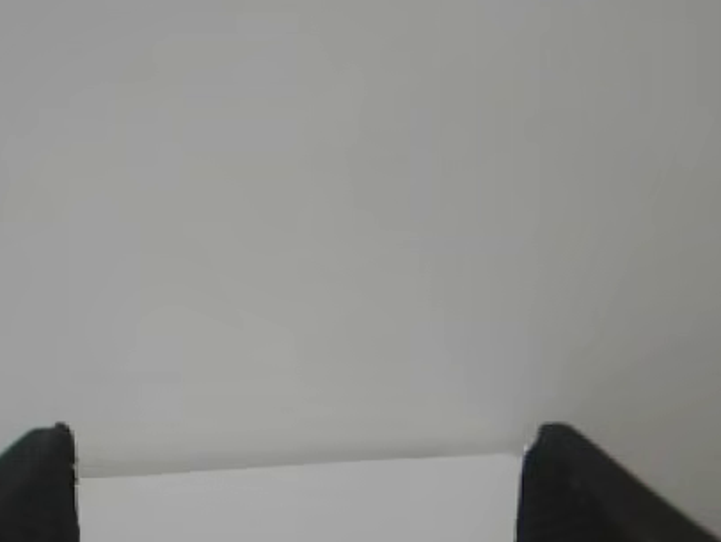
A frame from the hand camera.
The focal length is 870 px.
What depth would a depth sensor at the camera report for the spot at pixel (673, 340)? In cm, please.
Somewhere near 68.5 centimetres.
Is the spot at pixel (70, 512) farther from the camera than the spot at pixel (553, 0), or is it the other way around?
Farther: the spot at pixel (553, 0)
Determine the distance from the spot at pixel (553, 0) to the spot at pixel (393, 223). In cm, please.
Estimated: 17.4 centimetres.
